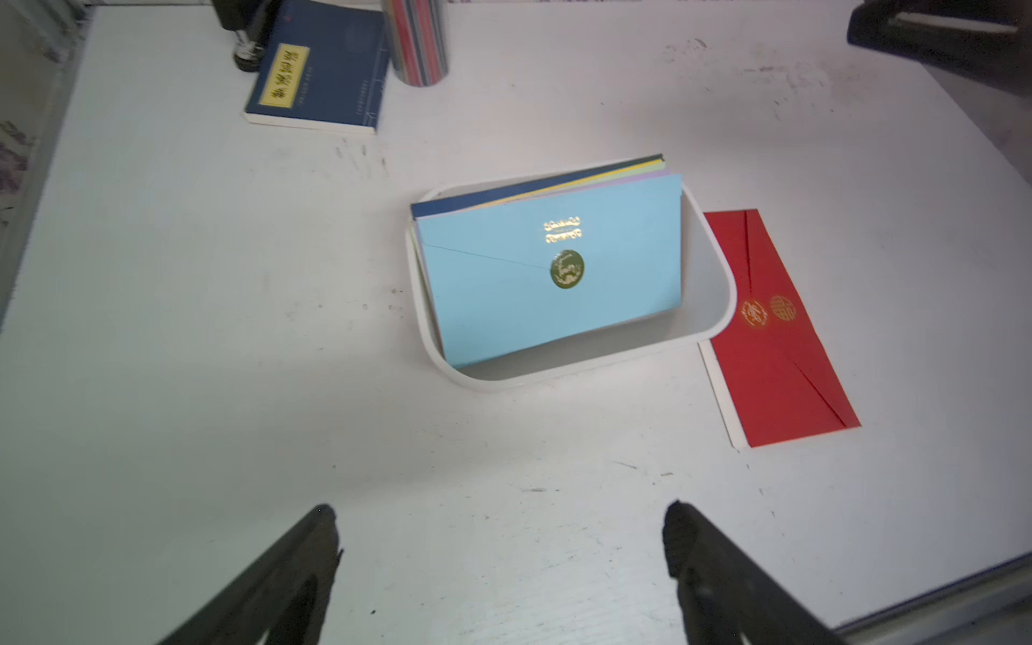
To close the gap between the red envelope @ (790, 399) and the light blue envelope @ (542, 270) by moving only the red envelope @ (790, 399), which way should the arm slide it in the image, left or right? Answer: left
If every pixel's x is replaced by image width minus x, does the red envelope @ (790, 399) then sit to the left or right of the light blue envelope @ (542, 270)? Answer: left
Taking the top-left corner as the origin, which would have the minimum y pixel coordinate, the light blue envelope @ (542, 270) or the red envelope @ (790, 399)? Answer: the light blue envelope
